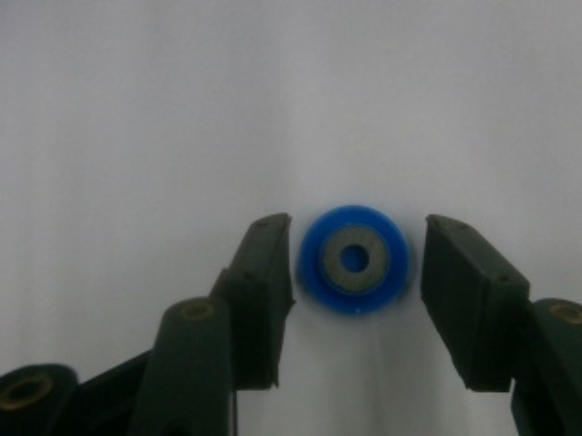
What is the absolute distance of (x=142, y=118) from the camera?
123 mm

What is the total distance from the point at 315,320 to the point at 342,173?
4.3cm

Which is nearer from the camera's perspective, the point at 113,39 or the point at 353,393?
the point at 353,393

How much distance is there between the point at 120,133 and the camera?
124 millimetres

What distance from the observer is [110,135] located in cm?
12.4

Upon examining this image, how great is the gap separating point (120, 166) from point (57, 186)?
20 mm

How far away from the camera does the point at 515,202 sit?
10.8 cm

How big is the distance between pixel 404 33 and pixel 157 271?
0.103 m

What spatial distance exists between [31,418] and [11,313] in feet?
0.278

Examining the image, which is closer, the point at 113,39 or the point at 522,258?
the point at 522,258

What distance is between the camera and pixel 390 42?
0.389 feet

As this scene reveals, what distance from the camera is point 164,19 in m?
0.127

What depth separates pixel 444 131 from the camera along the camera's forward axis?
0.371 feet

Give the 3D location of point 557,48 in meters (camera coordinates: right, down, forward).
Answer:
(0.080, -0.051, 0.113)

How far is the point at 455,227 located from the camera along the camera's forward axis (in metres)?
0.081

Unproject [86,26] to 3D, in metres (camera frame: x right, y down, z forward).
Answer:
(-0.064, -0.061, 0.129)

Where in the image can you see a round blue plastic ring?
(355,260)
